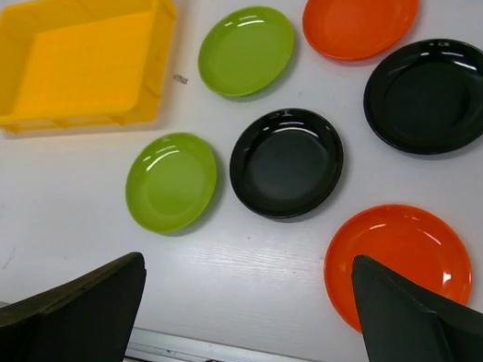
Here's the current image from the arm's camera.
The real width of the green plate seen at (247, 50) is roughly 15 cm.
